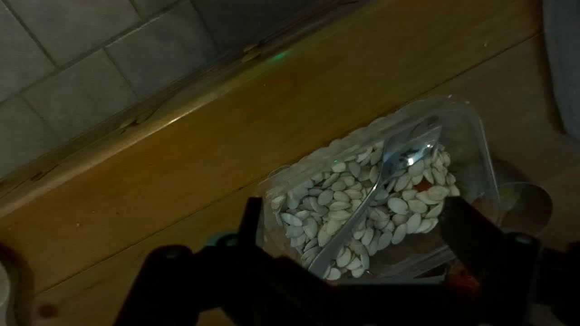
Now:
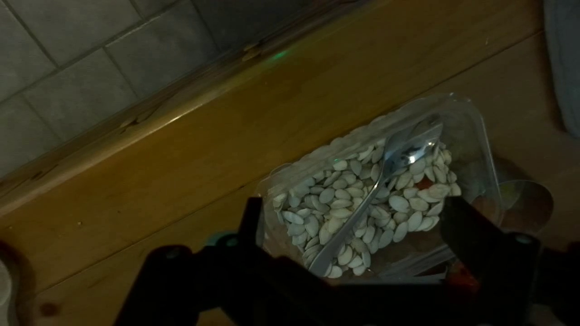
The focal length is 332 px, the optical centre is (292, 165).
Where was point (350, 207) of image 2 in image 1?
[349, 209]
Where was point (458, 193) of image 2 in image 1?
[457, 194]
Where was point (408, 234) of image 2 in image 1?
[406, 236]
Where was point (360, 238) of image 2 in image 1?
[359, 240]
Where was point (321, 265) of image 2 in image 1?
[320, 266]
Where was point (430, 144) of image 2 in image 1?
[429, 146]
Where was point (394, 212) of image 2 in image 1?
[393, 214]
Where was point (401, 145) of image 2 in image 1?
[399, 147]
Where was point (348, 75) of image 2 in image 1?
[347, 77]
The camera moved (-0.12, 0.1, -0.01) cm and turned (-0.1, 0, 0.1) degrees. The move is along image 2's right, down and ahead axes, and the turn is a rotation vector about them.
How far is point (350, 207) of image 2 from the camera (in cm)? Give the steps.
In image 1: (349, 209)
Lens distortion: small
Without the rotation = (349, 209) rotated by (0.1, 0, -0.1) degrees = (349, 208)
Shift in x = 349 - 350 = -1 px, too small to triangulate
Estimated depth: about 29.1 cm
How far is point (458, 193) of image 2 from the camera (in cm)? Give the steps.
In image 1: (457, 194)
Lens distortion: small
Without the rotation = (457, 194) rotated by (0.1, 0, -0.1) degrees = (457, 193)
Shift in x = 457 - 458 = -1 px, too small to triangulate
Estimated depth: about 29.6 cm
